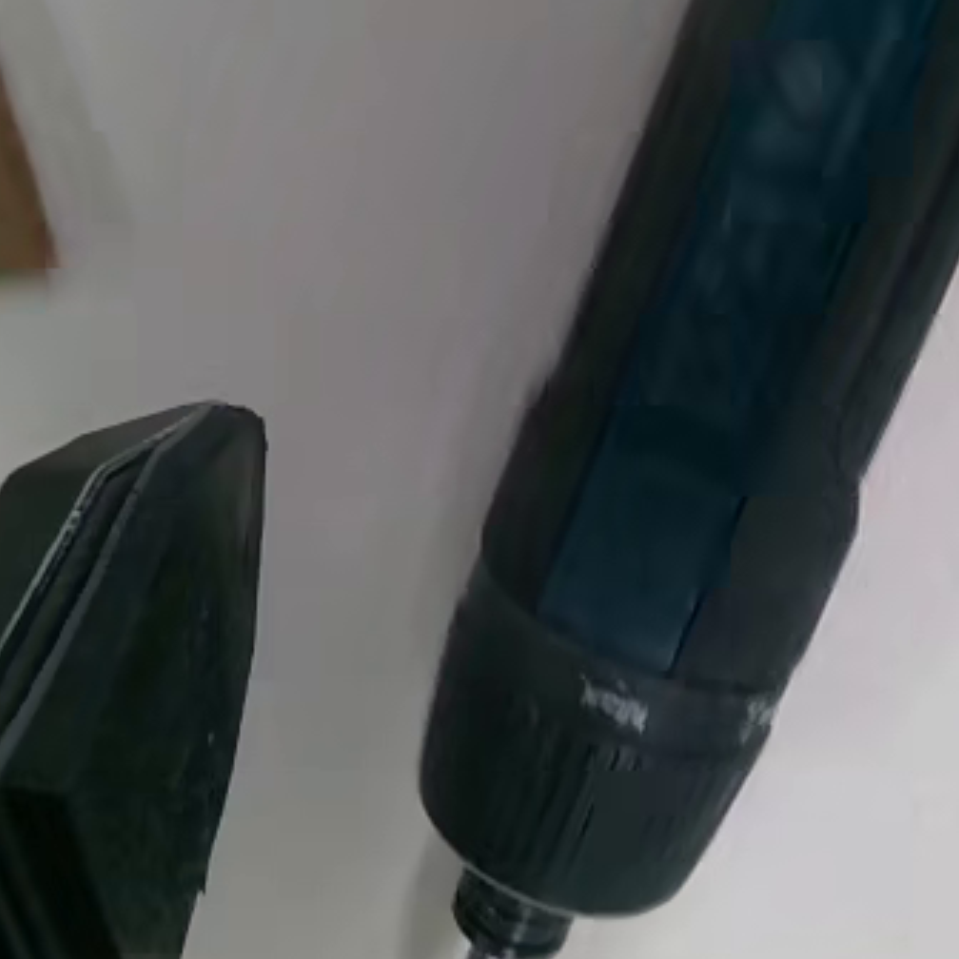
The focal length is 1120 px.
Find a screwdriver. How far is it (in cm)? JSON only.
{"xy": [834, 215], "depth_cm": 10.8}
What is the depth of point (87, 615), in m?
0.065
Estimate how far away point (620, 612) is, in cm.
11.7
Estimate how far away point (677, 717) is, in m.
0.118
